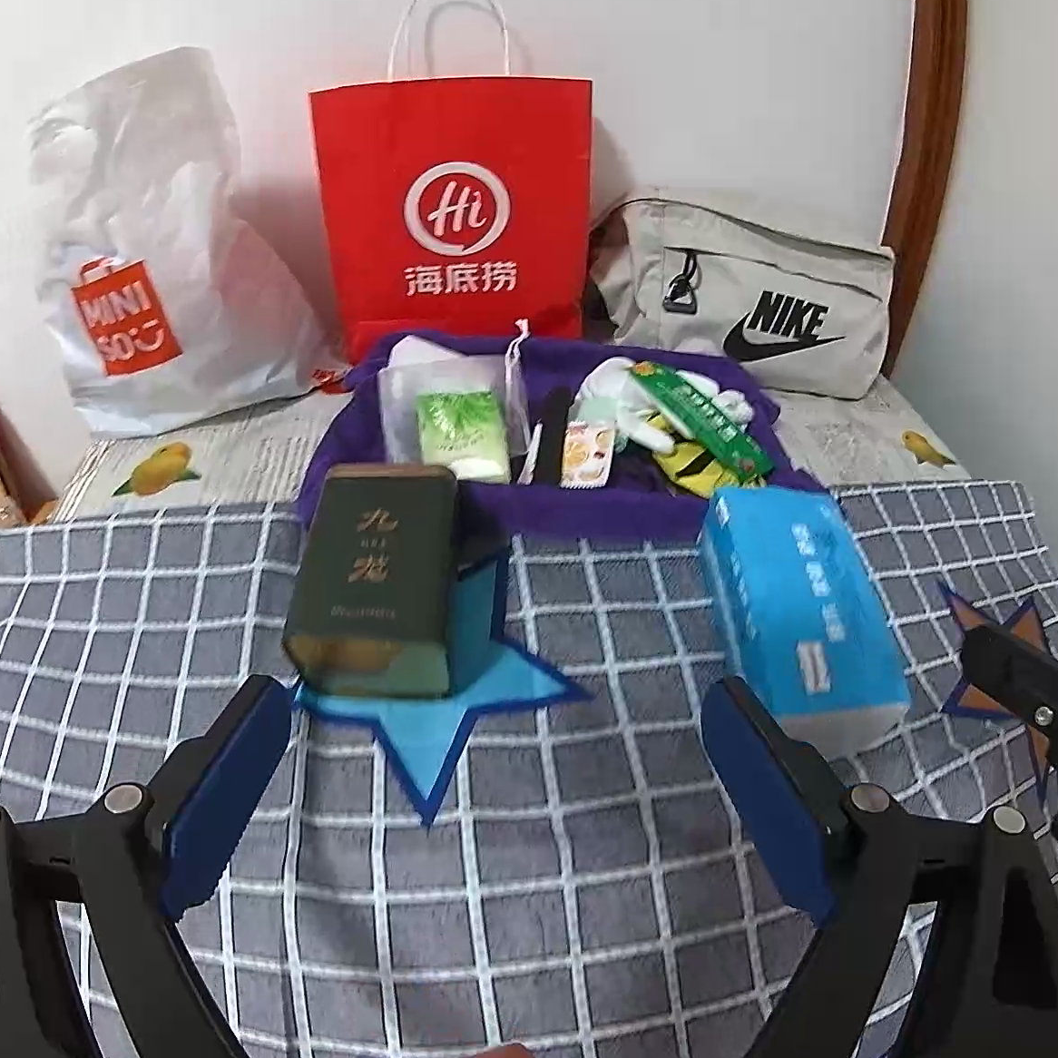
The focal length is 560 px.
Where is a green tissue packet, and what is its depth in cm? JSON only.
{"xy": [462, 426], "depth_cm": 37.3}
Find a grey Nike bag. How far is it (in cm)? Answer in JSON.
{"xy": [749, 282], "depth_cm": 44.7}
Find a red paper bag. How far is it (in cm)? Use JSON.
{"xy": [457, 188], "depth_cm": 39.3}
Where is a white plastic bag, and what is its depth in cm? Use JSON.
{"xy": [175, 318], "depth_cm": 35.2}
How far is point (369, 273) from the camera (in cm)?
44.6
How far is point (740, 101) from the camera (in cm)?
44.1
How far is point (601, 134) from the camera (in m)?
0.47
